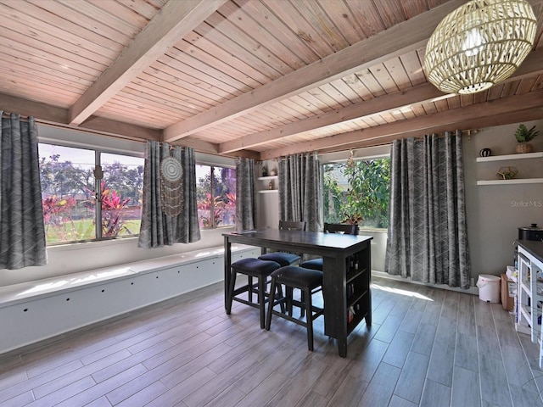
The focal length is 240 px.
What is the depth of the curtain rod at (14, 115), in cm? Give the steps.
Endpoints: (0, 114), (28, 119)
Actual size: about 29.1 cm
Size in the image = sqrt((28 - 0)^2 + (119 - 114)^2) = 28 px
Depth = focal length * actual size / size in the image = 240 * 29.1 / 28 = 249.4 cm
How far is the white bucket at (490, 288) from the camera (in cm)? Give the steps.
Endpoints: (488, 274), (488, 302)
Actual size: about 34.2 cm
Size in the image = 302 - 274 = 28 px
Depth = focal length * actual size / size in the image = 240 * 34.2 / 28 = 293.1 cm
